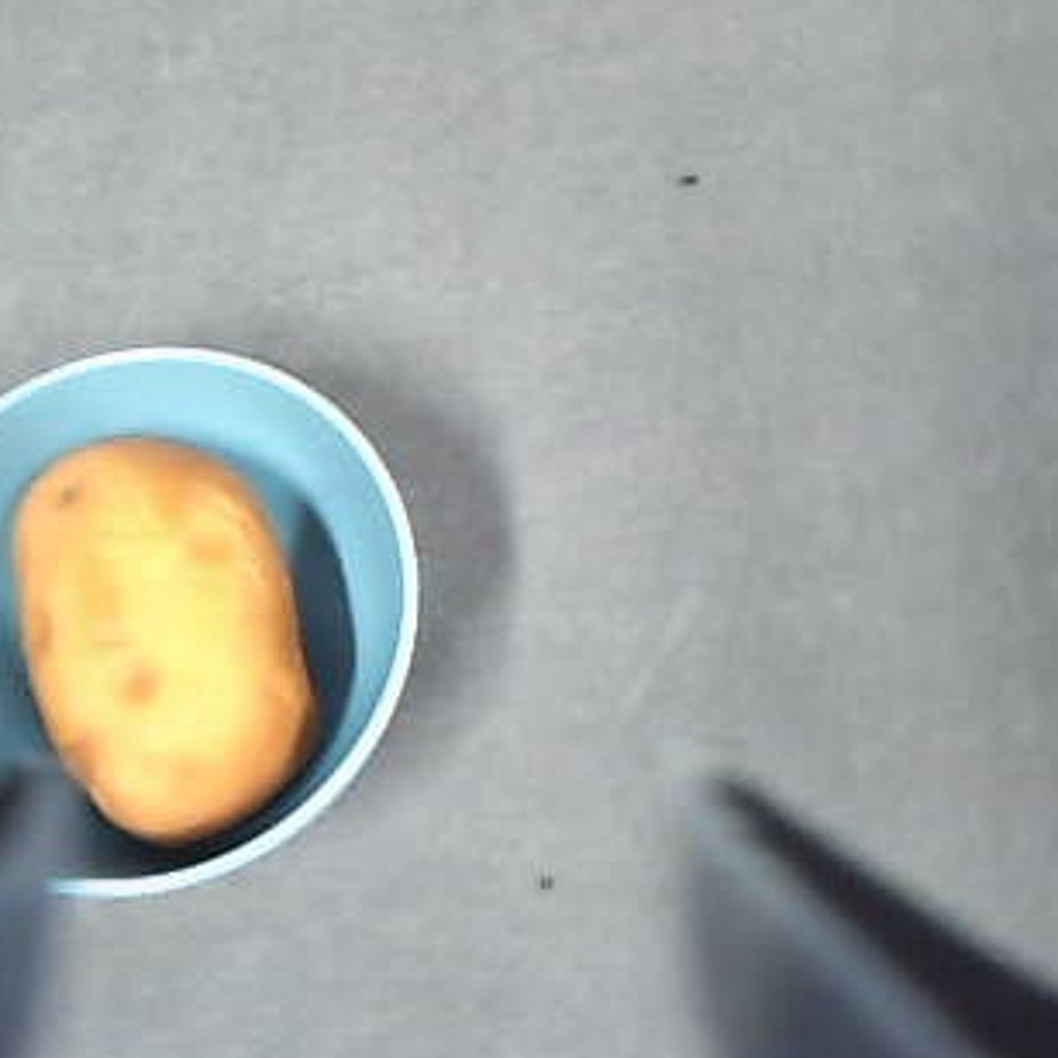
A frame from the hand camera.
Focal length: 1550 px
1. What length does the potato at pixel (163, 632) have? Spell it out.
eighty-nine millimetres
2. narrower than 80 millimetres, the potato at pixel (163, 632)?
yes
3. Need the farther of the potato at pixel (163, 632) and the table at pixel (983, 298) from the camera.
the table
